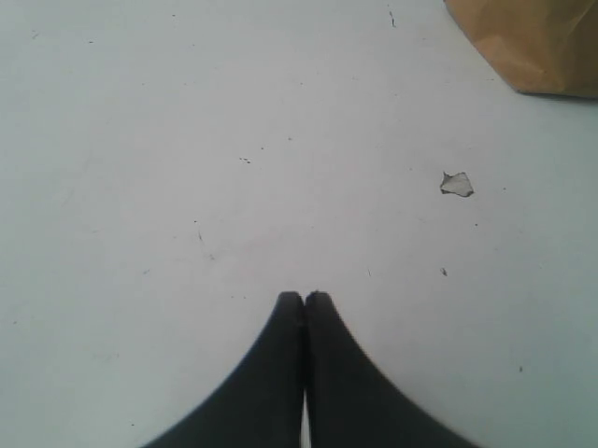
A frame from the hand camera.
Estimate the camera's range to the surface at (266, 96).
approx. 0.36 metres

What's the as-the-crow-flies distance from the surface at (160, 167) to the surface at (64, 56)?
approx. 0.17 metres

Which is nearer in depth, the surface at (191, 27) or the surface at (447, 350)?
the surface at (447, 350)

Give the depth of the surface at (413, 275) relative to the camera.
approx. 0.25 metres

